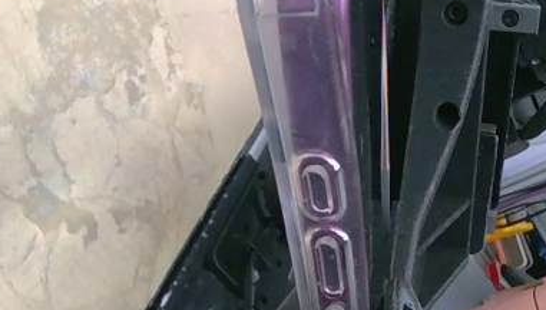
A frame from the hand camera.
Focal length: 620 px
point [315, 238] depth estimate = 85 millimeters.
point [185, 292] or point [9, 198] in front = Point [9, 198].
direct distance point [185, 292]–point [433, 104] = 278 millimeters.
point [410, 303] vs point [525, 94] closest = Point [410, 303].
